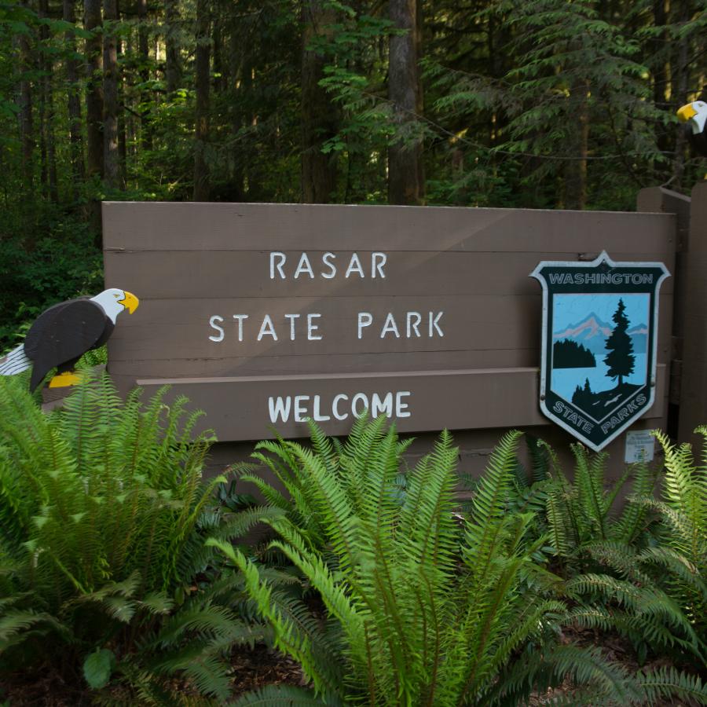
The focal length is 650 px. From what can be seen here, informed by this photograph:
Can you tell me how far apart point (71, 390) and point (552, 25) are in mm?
6025

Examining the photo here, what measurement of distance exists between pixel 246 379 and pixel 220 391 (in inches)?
4.9

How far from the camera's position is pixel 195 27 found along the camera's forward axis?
33.0 ft

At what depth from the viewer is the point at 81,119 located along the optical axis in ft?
51.5

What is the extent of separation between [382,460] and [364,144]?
726 cm

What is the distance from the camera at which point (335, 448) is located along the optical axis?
3018 millimetres

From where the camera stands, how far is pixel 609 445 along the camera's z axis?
347 centimetres

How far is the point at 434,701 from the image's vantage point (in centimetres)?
180

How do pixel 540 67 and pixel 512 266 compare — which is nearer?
pixel 512 266

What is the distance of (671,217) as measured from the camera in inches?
138

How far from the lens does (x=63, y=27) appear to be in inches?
260

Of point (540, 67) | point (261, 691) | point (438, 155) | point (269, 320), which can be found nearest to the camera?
point (261, 691)

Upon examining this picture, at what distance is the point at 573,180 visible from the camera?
8.31 meters

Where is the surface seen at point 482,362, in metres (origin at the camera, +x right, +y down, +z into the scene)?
(0.64, 0.04, 3.25)

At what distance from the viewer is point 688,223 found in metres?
3.51

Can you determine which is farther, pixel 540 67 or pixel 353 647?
pixel 540 67

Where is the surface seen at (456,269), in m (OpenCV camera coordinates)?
(0.50, -0.41, 3.18)

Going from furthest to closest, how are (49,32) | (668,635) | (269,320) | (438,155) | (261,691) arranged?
(49,32)
(438,155)
(269,320)
(668,635)
(261,691)

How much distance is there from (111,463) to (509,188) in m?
9.05

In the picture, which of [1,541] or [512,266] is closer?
[1,541]

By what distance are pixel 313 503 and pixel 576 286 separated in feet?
5.53

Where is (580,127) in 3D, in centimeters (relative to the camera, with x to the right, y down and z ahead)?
(255, -254, 736)

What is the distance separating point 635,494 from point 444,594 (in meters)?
1.26
